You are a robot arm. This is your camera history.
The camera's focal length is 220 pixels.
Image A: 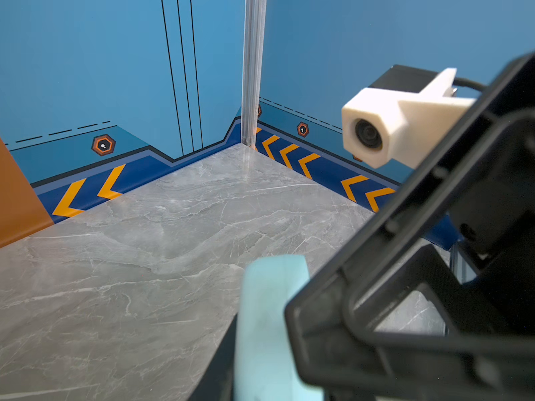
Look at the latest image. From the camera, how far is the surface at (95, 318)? 14.3 in
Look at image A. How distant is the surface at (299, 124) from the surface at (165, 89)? 15.4 in
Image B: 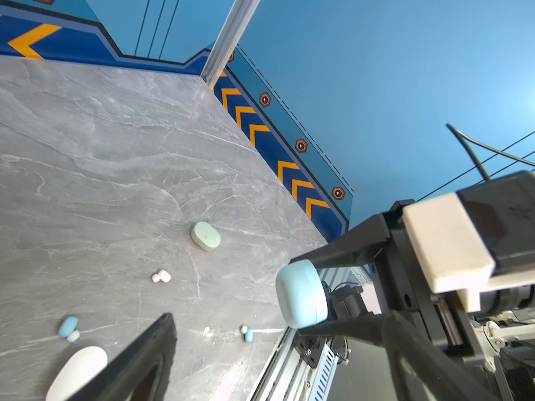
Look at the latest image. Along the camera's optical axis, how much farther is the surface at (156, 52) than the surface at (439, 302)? 20.3 in
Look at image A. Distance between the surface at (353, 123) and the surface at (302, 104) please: 24.1 in
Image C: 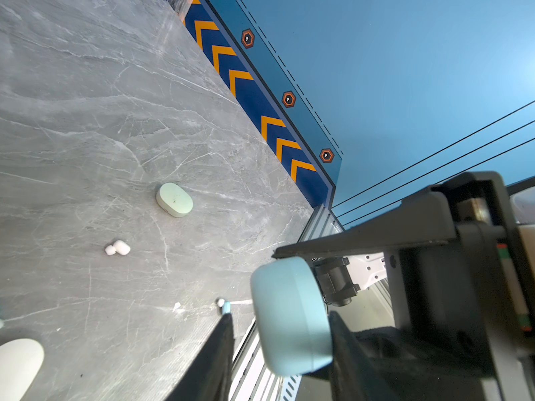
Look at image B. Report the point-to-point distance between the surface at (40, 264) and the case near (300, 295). 14.3 in
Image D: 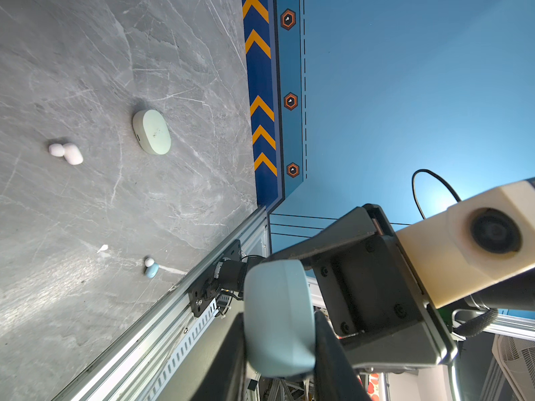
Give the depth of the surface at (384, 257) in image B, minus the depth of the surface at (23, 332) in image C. -2.7 in
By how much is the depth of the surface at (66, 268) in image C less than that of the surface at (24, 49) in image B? 6.9 in
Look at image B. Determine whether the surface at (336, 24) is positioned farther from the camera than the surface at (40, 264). yes
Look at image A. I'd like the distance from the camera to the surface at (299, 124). 28.7 in
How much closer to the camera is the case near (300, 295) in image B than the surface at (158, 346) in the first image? 7.7 in
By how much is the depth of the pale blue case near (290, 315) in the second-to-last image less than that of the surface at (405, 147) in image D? 20.5 in
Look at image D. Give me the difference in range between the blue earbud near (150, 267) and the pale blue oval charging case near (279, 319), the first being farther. 10.9 in
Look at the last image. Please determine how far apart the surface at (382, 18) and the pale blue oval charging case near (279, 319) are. 28.0 in
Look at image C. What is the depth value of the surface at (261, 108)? 28.3 in
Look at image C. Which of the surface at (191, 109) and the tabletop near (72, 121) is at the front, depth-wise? the tabletop near (72, 121)
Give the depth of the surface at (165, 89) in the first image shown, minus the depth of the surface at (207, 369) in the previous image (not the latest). 20.1 in
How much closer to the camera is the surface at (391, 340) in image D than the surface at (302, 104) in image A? 22.6 in
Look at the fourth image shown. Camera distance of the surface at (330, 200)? 28.5 in
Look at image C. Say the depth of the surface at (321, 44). 22.5 in
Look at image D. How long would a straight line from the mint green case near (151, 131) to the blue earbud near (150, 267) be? 7.4 in
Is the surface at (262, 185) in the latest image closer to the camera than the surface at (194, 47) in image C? no
